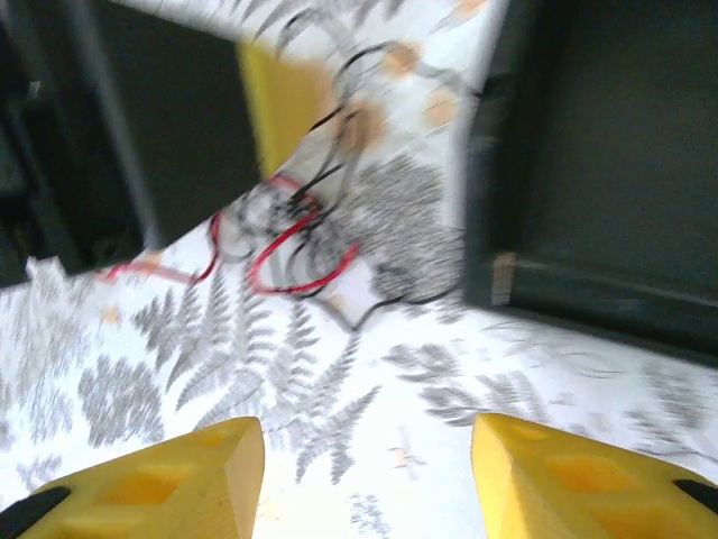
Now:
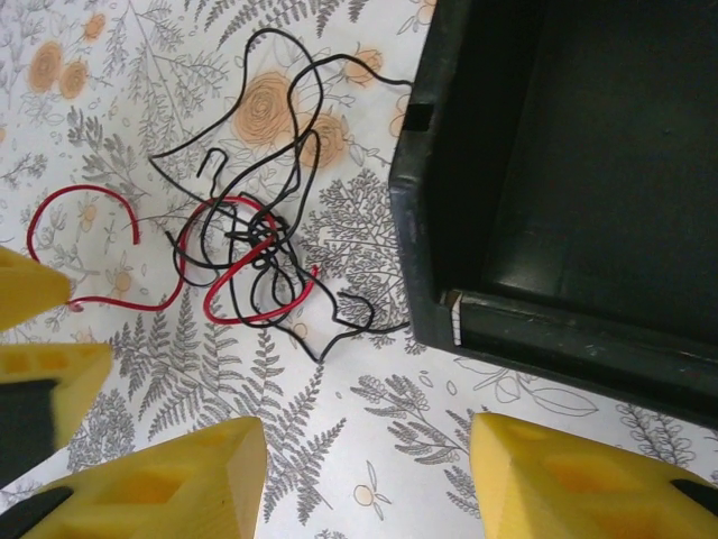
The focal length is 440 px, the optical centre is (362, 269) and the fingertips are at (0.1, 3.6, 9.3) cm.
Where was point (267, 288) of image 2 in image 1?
[304, 263]
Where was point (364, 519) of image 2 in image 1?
[396, 480]
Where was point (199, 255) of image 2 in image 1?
[236, 231]
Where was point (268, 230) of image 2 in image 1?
[305, 209]
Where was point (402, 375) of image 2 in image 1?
[436, 343]
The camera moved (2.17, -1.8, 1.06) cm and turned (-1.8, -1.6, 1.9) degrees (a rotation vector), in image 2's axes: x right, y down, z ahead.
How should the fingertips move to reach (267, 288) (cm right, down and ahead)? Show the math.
Match in image 1: (304, 263)
Lens distortion: small
Without the rotation = (304, 263) rotated by (1.8, 1.6, -1.9) degrees = (316, 251)
Parallax in x = 316 − 267 = 49 px
Pixels from centre = 316 − 362 = -46 px
Depth = (focal length × move right − pixels from centre × move ahead) / parallax = (440 × 2.17 − (-46) × 1.06) / 49 = (954.8 − (-48.76)) / 49 = 1003.56 / 49 = 20.5 cm
Right of the camera = (x − centre x) × depth / focal length = (267 − 362) × 20.5 / 440 = -4.4 cm
Down from the camera = (y − centre y) × depth / focal length = (288 − 269) × 20.5 / 440 = 0.9 cm
From the fingertips = (right, down, depth) − fingertips = (-4.4, 0.9, 20.5) − (0.1, 3.6, 9.3) = (-4.5, -2.7, 11.2) cm
Between the fingers? no
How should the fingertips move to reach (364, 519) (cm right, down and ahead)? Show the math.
Match in image 1: (396, 480)
Lens distortion: small
Without the rotation = (396, 480) rotated by (1.8, 1.6, -1.9) degrees = (414, 462)
Parallax in y = 462 − 519 = -57 px
Pixels from centre = 462 − 269 = 193 px
Depth = (focal length × move down − pixels from centre × move ahead) / parallax = (440 × (-1.8) − 193 × 1.06) / (-57) = (-792 − 204.58) / (-57) = -996.58 / (-57) = 17.5 cm
Right of the camera ≈ 0.1 cm
Down from the camera ≈ 10.1 cm
From the fingertips = (right, down, depth) − fingertips = (0.1, 10.1, 17.5) − (0.1, 3.6, 9.3) = (0.0, 6.5, 8.2) cm
Between the fingers? no
